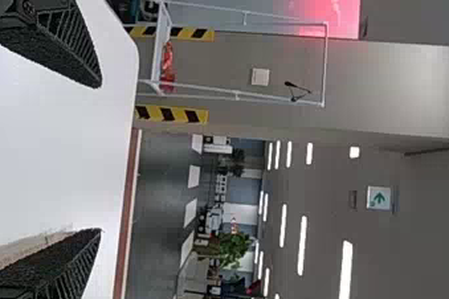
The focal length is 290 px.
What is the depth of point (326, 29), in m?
1.957
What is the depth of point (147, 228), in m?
3.675
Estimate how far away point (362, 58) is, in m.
2.075
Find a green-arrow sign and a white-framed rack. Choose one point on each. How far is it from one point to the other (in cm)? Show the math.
Green-arrow sign: pixel (379, 197), depth ≈ 288.9 cm
White-framed rack: pixel (152, 82), depth ≈ 177.2 cm
Difference across the image ≈ 223.0 cm
Depth difference = 288.9 - 177.2 = 111.7 cm
Total distance = √(difference across the image² + depth difference²) = √(223.0² + 111.7²) = 249.4 cm
